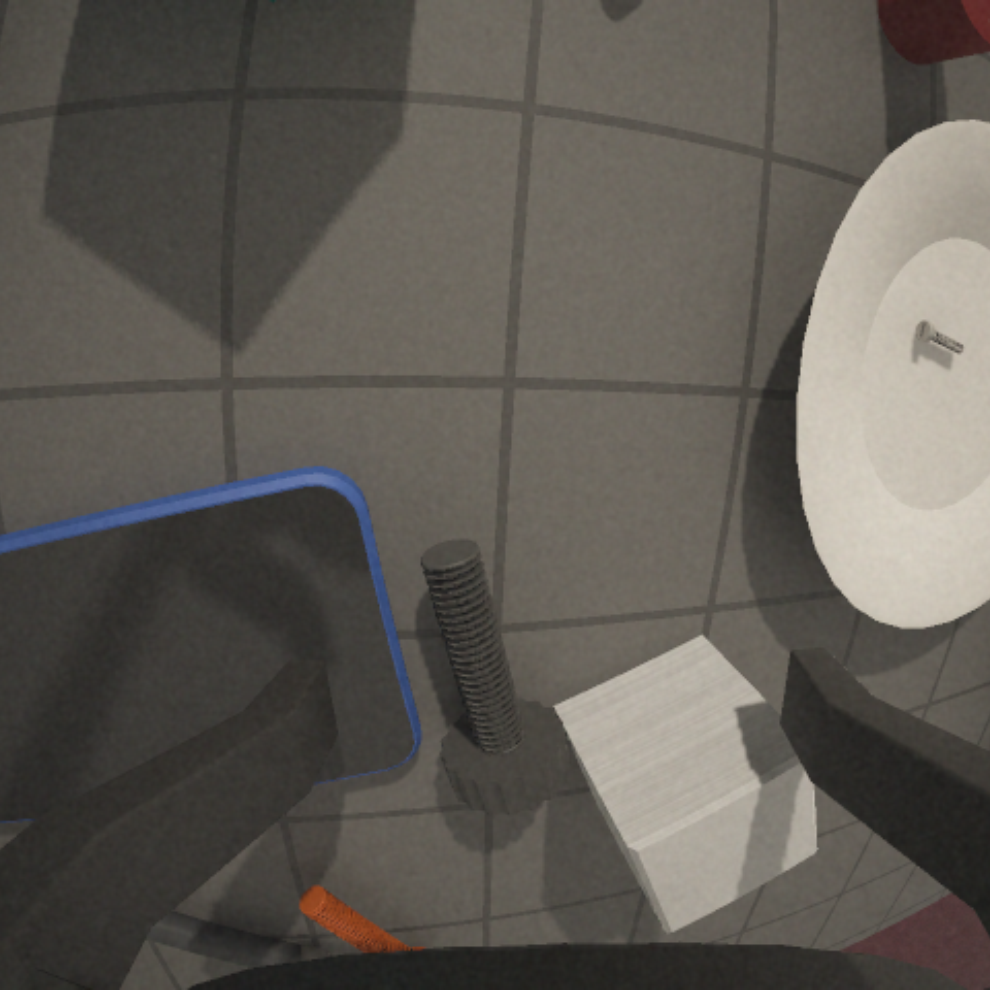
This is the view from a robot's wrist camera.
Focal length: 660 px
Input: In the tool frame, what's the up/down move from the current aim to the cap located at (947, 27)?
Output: In the end effector frame, the vertical misalignment between the approach axis and the cap located at (947, 27) is 149 millimetres up.
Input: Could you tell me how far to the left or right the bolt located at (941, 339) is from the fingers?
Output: The side offset from the fingertips to the bolt located at (941, 339) works out to 103 millimetres to the right.
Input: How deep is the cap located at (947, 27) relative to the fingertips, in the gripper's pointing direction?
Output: Along the tool axis, the cap located at (947, 27) sits beyond the tool tip by 28 millimetres.
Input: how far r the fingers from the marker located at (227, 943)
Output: The straight-line distance between the gripper tips and the marker located at (227, 943) is 138 millimetres.
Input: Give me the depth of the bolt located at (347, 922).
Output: The range from the camera to the bolt located at (347, 922) is 155 millimetres.
